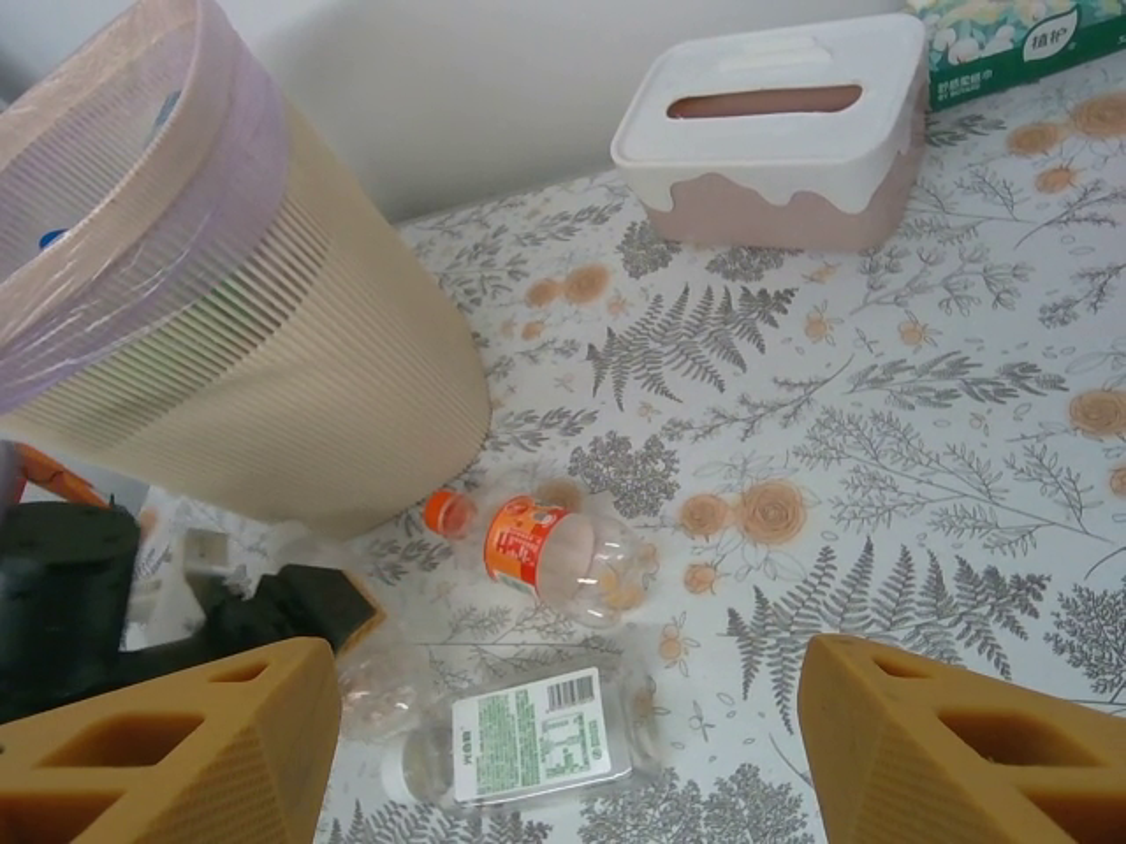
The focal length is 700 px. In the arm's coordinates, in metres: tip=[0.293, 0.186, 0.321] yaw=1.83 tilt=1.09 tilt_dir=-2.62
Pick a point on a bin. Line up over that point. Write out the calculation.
Bin: pixel (229, 352)
Spot straight below the gripper: (863, 802)
Error right in the image ≈ -0.249 m
Error up in the image ≈ 0.211 m
Image right, in the arm's axes = (cos(yaw), sin(yaw)) = (cos(1.83), sin(1.83)) = (-0.256, 0.967)
Image up, in the arm's axes = (-sin(yaw), cos(yaw)) = (-0.967, -0.256)
Move = error right · image right + error up · image up = -0.249 · (-0.256, 0.967) + 0.211 · (-0.967, -0.256) = (-0.140, -0.295) m
Goal = tip + move = (0.293, 0.186) + (-0.140, -0.295) = (0.153, -0.109) m
Length of the move = √((-0.140)² + (-0.295)²) = 0.327 m
Lined up before moving (within 0.02 m)? 0.327 ≥ 0.02, so no
